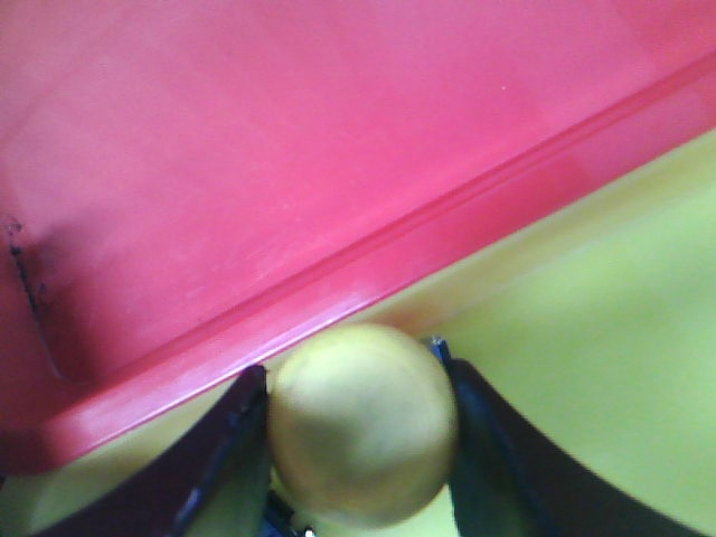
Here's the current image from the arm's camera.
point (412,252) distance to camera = 15.6cm
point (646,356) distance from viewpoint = 16.8cm
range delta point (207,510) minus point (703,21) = -10.8cm
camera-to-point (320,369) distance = 10.5cm
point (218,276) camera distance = 19.5cm
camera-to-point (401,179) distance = 18.8cm
